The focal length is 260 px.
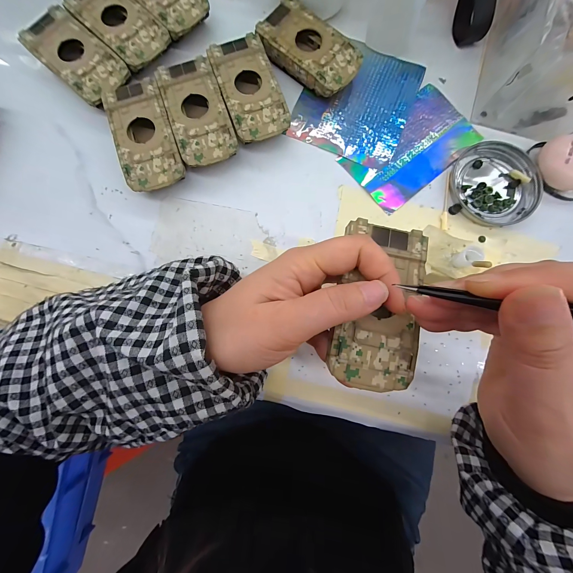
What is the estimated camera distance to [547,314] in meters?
0.092

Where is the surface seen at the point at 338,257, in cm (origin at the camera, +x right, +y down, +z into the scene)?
(2.8, -1.6, 14.0)

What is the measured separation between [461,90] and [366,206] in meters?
0.155

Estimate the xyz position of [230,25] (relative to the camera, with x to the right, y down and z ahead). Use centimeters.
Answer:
(-5.6, -26.5, 26.1)

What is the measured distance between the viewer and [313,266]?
0.141 metres

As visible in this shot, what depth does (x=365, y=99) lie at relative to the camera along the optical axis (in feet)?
0.836

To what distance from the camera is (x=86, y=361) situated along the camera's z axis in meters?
0.149

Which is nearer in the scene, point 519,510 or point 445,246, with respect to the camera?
point 519,510

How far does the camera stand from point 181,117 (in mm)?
226

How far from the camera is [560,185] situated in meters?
0.231

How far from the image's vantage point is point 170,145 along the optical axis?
22.3 cm

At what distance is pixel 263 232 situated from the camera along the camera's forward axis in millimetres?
237

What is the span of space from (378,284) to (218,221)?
162 mm

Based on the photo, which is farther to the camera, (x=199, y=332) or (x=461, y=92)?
(x=461, y=92)

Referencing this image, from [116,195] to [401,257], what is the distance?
25.4 centimetres

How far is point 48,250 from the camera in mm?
234

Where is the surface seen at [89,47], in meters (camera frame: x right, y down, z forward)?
(-0.179, -0.217, 0.234)

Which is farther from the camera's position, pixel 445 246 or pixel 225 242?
pixel 225 242

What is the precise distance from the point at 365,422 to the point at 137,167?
29.1 centimetres

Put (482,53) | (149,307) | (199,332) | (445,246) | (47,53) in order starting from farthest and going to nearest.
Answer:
(482,53) → (47,53) → (445,246) → (149,307) → (199,332)

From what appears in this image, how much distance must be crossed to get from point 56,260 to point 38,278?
21 mm

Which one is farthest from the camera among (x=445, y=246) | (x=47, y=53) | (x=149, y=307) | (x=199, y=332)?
(x=47, y=53)

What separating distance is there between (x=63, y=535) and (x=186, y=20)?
2.166 ft
